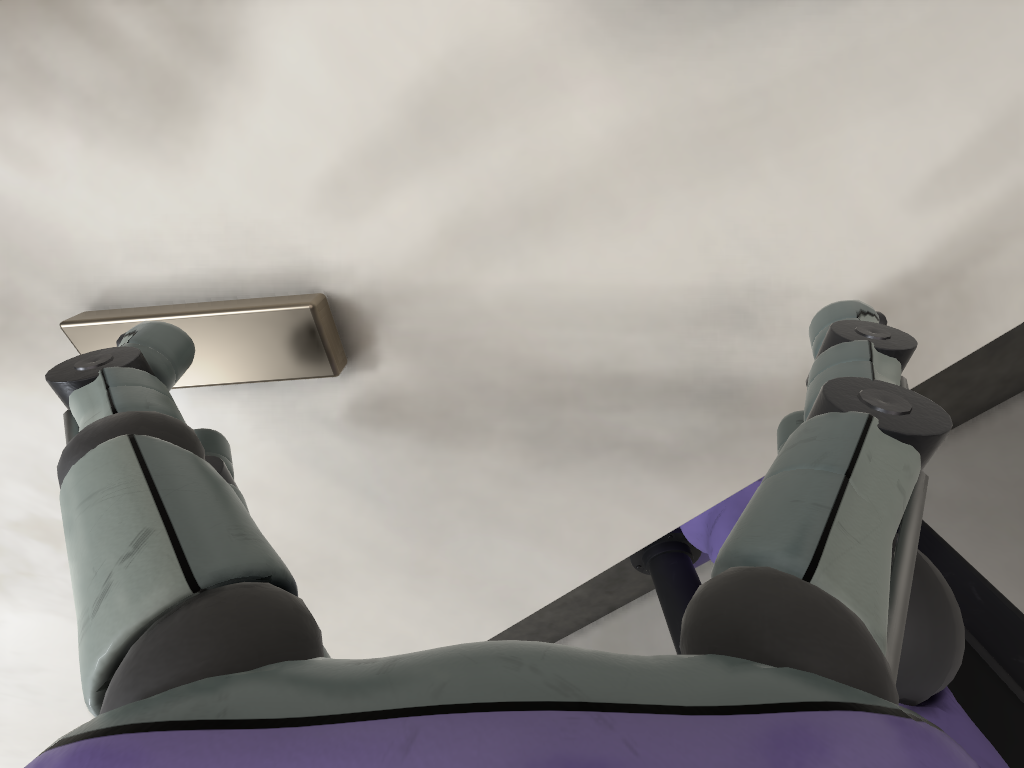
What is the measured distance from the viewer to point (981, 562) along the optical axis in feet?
3.196

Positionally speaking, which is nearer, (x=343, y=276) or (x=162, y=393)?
(x=162, y=393)

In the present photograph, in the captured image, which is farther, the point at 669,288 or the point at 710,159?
the point at 669,288

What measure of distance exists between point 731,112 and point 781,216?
0.127 feet

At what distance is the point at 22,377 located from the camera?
0.162 meters

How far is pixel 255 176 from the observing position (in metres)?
0.126

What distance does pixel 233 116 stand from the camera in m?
0.117

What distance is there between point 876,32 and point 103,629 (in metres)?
0.198

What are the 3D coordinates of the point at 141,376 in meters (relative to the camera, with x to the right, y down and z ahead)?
(-0.080, -0.002, 0.086)

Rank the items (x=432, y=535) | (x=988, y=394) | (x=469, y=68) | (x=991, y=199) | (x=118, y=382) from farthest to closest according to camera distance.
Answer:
(x=988, y=394) → (x=432, y=535) → (x=991, y=199) → (x=469, y=68) → (x=118, y=382)

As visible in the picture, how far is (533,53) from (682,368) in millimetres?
120

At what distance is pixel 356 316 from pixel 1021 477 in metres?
1.599

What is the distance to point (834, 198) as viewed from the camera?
5.22 inches

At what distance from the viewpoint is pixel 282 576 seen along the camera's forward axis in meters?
0.051

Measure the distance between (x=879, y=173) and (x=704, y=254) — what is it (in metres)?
0.056

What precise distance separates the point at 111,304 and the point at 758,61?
0.742 feet

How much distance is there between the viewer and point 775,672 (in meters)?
0.034

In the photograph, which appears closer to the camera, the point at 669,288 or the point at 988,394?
the point at 669,288

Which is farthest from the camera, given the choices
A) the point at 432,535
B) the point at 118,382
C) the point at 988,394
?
the point at 988,394

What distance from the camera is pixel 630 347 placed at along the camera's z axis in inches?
6.33

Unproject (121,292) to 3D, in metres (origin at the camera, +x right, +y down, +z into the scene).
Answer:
(-0.140, -0.033, 0.144)

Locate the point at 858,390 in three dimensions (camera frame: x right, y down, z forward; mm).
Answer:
(62, 1, 72)

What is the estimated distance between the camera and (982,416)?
1.126 metres
